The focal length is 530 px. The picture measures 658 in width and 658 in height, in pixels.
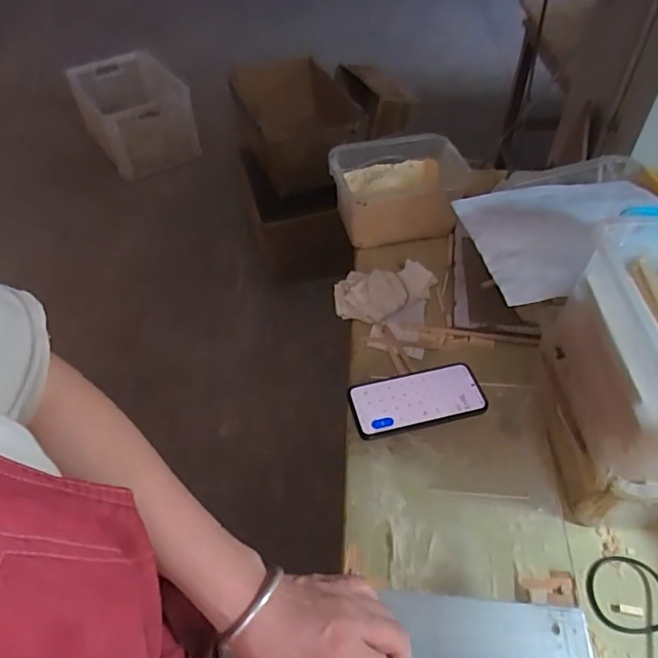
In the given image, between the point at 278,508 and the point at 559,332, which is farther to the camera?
the point at 278,508

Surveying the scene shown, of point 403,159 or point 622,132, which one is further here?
point 622,132

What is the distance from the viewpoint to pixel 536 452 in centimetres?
72.3

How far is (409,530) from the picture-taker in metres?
0.67

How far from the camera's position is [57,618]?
0.667 feet

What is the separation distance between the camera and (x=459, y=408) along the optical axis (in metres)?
0.66

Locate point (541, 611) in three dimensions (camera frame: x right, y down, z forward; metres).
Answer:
(0.204, 0.271, 0.512)

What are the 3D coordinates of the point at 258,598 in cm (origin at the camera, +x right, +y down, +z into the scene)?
(-5.2, 20.1, 39.7)

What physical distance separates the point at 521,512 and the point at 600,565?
102 mm

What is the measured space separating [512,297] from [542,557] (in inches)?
12.49

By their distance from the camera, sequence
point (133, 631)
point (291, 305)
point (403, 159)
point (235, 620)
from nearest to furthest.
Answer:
point (133, 631)
point (235, 620)
point (403, 159)
point (291, 305)

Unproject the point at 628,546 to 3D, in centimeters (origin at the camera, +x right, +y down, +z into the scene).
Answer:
(36.4, 26.4, 64.8)

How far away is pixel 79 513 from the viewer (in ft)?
0.77

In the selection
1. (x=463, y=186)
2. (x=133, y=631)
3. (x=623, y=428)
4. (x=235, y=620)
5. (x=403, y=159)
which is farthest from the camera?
(x=403, y=159)

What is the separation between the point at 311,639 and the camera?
388 millimetres

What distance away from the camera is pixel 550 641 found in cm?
49.5

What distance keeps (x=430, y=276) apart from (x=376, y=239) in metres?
0.15

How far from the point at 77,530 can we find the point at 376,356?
26.09 inches

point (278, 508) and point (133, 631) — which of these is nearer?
point (133, 631)

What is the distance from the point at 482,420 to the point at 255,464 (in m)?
1.12

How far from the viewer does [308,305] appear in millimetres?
2055

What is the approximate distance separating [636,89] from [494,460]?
105.0cm

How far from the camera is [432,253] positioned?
1.04m
